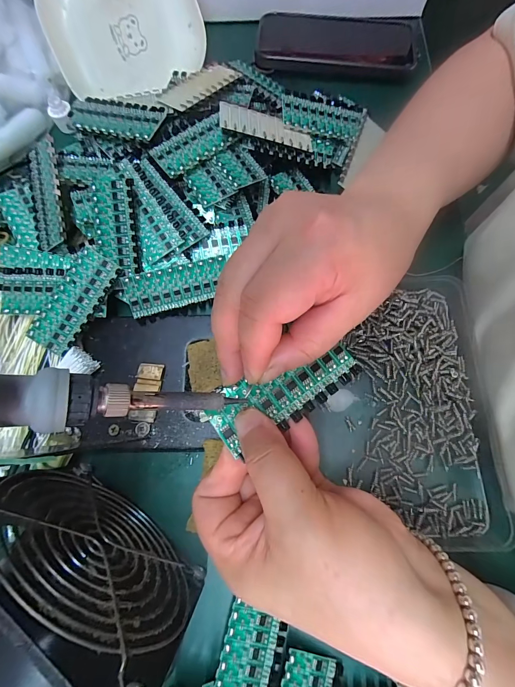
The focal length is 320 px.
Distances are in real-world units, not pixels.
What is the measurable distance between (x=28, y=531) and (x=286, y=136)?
308 mm

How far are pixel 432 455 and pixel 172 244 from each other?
0.240 m

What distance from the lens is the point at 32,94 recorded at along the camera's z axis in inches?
11.36

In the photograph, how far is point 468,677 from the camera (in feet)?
0.343

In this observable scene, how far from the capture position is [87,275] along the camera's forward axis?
233 mm

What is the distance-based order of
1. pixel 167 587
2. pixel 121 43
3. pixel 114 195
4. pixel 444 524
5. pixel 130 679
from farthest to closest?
1. pixel 121 43
2. pixel 114 195
3. pixel 444 524
4. pixel 167 587
5. pixel 130 679

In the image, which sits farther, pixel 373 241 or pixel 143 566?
pixel 143 566

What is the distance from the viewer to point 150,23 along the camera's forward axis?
0.300 metres

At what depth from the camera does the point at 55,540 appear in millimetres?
140

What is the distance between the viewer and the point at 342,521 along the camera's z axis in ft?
0.392

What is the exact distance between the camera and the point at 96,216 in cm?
23.6

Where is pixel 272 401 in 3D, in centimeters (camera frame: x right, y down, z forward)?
(0.8, 3.0, 16.1)

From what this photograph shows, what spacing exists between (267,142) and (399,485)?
0.279 metres

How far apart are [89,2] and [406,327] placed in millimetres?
406

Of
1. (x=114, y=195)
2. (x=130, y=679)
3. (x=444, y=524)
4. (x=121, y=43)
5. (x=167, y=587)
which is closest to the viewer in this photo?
(x=130, y=679)

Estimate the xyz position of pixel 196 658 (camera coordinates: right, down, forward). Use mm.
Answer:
(-39, 202, 203)

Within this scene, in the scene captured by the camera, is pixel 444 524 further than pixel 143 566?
Yes

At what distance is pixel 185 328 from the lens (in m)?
0.244

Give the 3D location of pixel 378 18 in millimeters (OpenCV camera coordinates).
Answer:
(129, -346, 337)

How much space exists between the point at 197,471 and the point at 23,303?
0.178 metres

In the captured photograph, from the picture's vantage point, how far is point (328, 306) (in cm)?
13.9

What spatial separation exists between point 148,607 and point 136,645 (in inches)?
0.88

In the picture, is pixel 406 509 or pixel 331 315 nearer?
pixel 331 315
